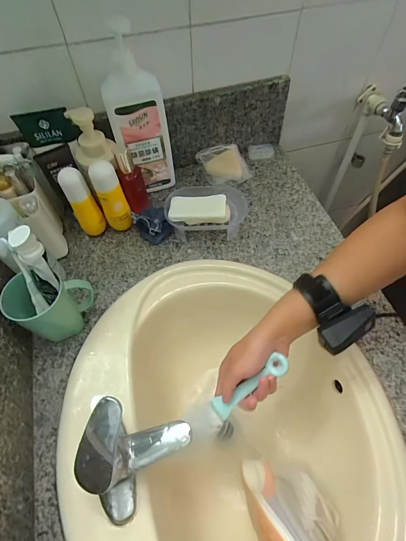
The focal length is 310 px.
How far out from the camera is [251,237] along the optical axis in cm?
59.7

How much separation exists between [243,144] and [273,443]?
1.977 feet

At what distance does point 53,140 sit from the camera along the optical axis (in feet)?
1.755

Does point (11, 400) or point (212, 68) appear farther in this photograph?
point (212, 68)

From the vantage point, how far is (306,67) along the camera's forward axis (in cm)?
72.3

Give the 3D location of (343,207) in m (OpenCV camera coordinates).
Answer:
(0.481, -0.215, 1.047)

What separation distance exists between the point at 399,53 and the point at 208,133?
519 millimetres

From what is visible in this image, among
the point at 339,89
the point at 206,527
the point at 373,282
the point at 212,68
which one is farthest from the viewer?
the point at 339,89

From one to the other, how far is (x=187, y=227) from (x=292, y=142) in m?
0.387

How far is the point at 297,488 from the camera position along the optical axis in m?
0.400

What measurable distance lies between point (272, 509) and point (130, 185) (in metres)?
0.521

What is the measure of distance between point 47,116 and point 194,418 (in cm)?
58.0

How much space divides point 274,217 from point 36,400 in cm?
52.3

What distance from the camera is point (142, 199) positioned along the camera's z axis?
596 millimetres

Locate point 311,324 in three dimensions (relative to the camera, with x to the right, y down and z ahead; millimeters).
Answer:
(138, 68, 388)

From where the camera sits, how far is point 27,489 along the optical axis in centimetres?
39.2

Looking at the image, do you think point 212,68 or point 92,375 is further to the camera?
point 212,68

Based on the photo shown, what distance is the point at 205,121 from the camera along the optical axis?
24.35 inches

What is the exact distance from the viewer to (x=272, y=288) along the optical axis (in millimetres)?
530

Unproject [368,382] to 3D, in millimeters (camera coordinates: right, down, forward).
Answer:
(243, 165, 447)

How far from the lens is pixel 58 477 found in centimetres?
40.8

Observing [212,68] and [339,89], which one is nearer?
[212,68]

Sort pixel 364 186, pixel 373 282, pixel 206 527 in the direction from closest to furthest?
pixel 373 282
pixel 206 527
pixel 364 186
